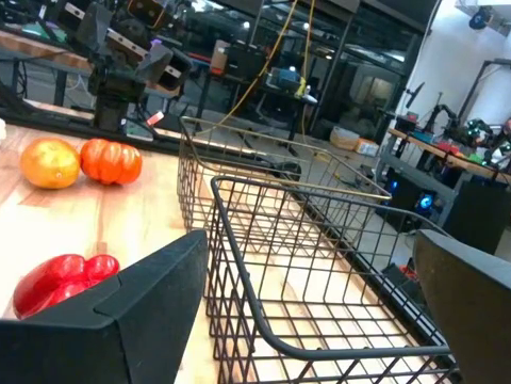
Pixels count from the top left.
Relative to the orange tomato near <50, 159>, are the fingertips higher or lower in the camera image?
Lower
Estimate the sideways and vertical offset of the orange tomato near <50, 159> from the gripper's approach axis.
Left: 30.6 cm and down: 6.0 cm
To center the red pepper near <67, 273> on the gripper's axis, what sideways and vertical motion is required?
Left: 15.5 cm and down: 7.6 cm
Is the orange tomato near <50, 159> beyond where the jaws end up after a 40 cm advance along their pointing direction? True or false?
False
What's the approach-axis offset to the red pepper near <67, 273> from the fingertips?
9.7 cm
